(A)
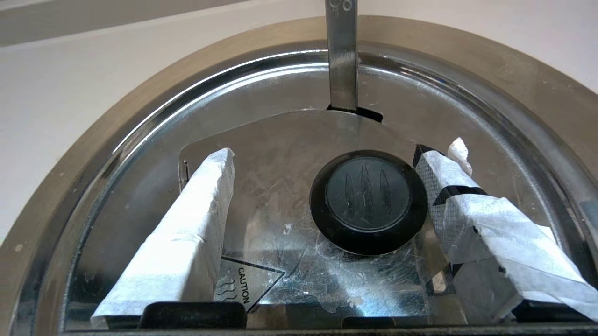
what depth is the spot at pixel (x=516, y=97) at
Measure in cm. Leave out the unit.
13.9
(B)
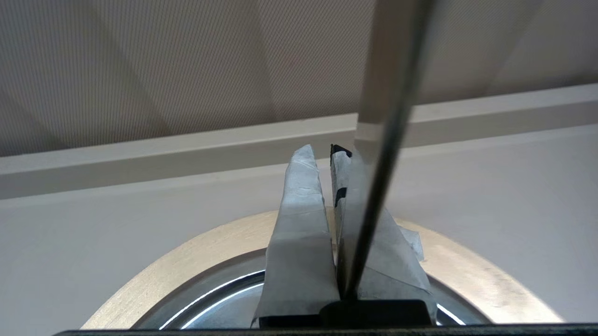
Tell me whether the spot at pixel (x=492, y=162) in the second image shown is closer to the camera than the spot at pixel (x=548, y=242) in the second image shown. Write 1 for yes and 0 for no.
0
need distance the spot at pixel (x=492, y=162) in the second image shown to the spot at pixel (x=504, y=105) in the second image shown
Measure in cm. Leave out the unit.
4.0
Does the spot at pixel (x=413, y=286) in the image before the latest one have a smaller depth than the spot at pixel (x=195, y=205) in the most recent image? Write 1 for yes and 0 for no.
1
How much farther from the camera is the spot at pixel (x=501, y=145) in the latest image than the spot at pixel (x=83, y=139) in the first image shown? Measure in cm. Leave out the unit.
3.7
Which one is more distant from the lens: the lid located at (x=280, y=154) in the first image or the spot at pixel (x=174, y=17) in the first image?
spot at pixel (x=174, y=17) in the first image
